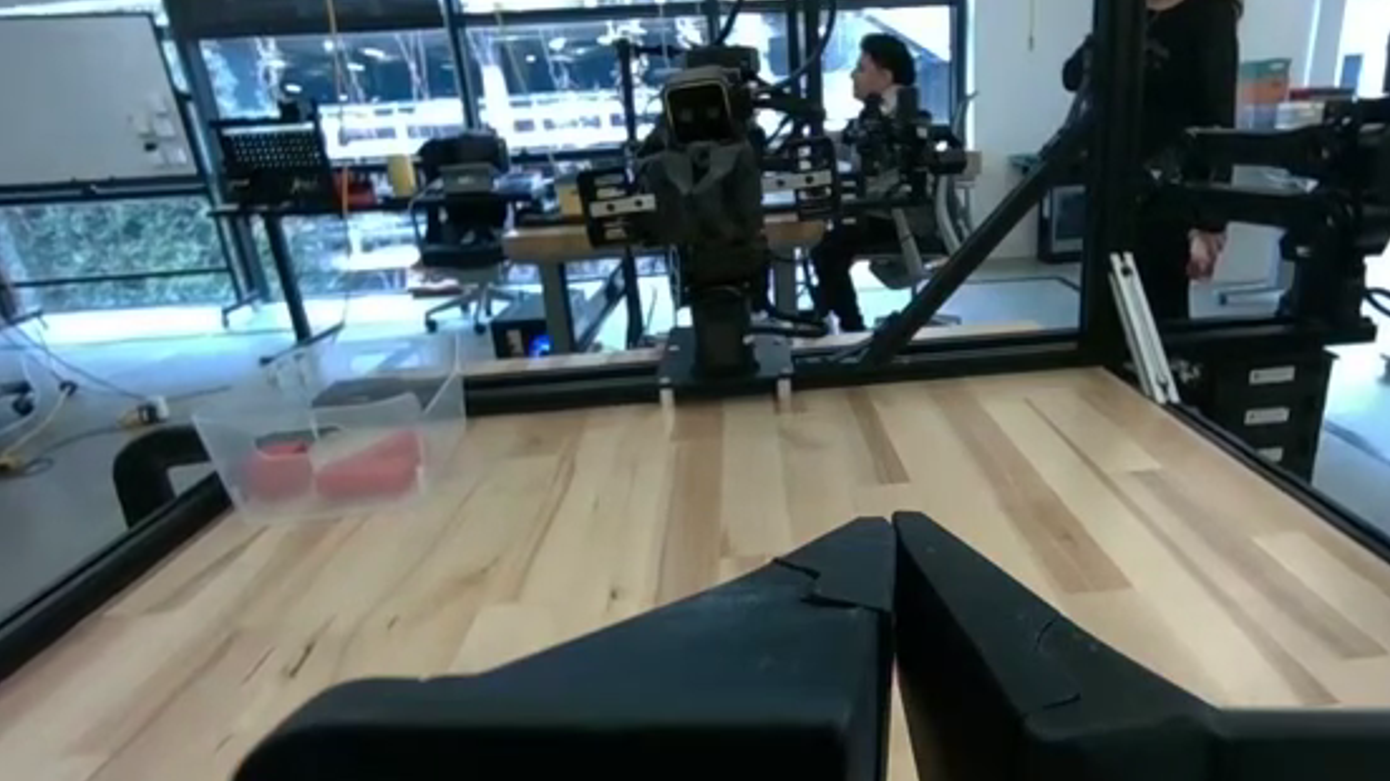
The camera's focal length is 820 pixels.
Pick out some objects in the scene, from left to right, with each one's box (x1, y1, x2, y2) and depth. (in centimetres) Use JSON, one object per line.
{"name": "clear plastic bin", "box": [194, 338, 466, 522], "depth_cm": 56.0}
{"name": "black standing desk", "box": [212, 176, 536, 365], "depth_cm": 362.9}
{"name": "red object", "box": [244, 443, 315, 501], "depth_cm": 55.3}
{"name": "red object", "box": [315, 431, 421, 501], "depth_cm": 57.1}
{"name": "red object", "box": [332, 169, 378, 209], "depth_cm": 379.4}
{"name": "black office chair", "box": [418, 131, 519, 335], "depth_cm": 365.0}
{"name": "black drawer unit", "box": [491, 295, 549, 360], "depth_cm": 262.5}
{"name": "black drawer unit", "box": [1184, 350, 1335, 479], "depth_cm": 81.3}

